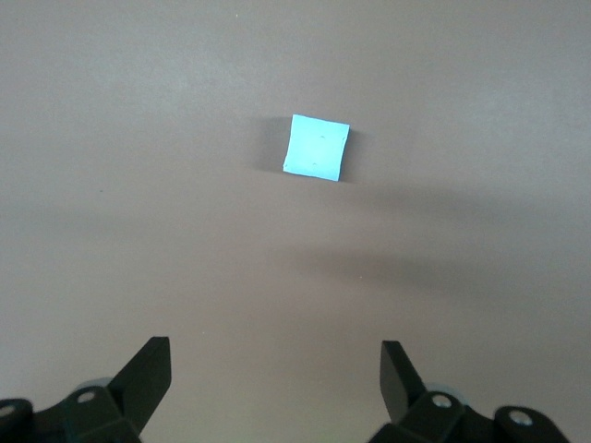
depth of the small sky-blue matte foam cube at <317, 140>
Use metres. -> 0.375 m.
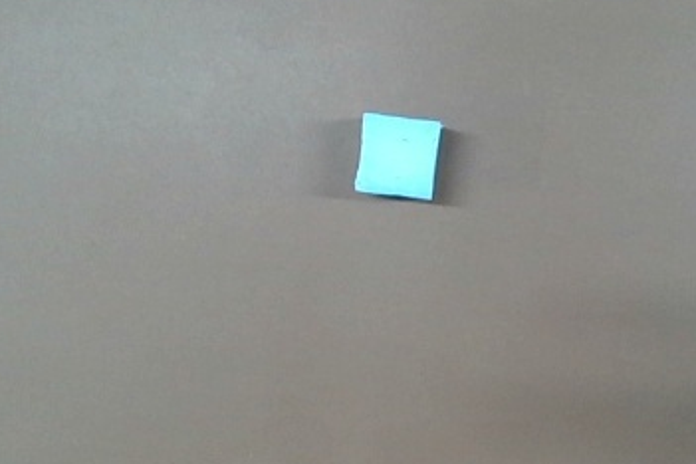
depth of the small sky-blue matte foam cube at <397, 147>
Use metres. -> 0.591 m.
